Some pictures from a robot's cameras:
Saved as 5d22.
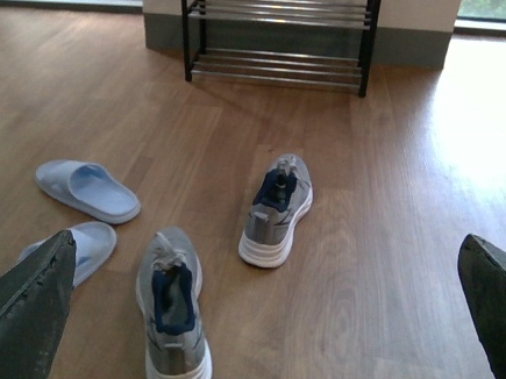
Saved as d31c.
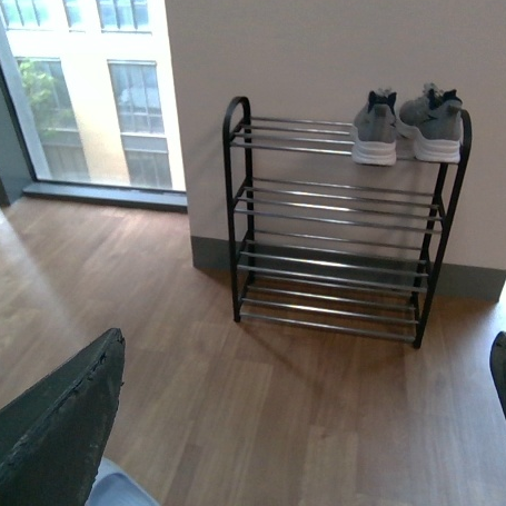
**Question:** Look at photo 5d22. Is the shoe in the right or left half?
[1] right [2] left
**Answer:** [2] left

